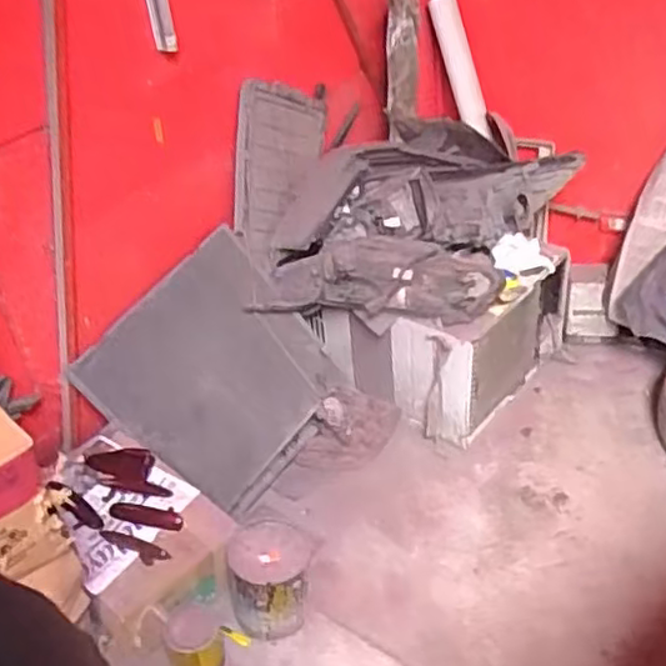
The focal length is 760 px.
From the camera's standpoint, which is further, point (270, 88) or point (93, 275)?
point (270, 88)

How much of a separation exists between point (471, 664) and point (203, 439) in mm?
759

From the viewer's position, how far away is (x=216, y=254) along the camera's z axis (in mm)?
1797

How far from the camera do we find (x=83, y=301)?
1588 millimetres

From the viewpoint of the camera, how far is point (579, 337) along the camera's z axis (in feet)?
7.480

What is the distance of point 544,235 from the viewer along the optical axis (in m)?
2.151

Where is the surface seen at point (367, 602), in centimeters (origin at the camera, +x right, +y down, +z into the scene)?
(7.8, 60.4, 167.5)

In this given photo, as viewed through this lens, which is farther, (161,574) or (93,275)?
(93,275)

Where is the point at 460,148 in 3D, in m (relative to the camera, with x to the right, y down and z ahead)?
(0.326, -0.471, 1.977)

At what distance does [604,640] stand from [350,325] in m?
0.927

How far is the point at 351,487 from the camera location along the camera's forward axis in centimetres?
191.0

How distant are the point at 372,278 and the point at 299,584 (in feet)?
2.455

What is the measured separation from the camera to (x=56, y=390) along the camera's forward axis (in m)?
1.600

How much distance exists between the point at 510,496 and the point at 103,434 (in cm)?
98.6

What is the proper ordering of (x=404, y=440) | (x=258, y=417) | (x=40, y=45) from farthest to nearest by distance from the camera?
(x=404, y=440) > (x=258, y=417) > (x=40, y=45)

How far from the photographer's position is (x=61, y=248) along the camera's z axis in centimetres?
152.2

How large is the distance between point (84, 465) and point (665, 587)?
49.53 inches

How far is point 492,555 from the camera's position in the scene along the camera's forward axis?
176.3cm

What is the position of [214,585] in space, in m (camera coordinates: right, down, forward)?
(-0.232, 0.493, 1.471)

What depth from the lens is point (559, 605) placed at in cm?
163.7

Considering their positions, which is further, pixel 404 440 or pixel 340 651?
pixel 404 440

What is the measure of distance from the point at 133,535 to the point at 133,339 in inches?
17.33

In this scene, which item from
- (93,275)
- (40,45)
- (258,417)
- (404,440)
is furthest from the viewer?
(404,440)
